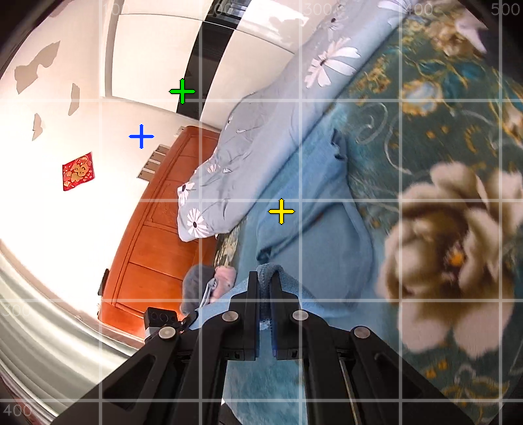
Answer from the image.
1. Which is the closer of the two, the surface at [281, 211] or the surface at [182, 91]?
surface at [281, 211]
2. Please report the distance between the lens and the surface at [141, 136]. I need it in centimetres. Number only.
154.3
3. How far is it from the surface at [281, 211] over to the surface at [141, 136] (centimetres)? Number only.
181.5
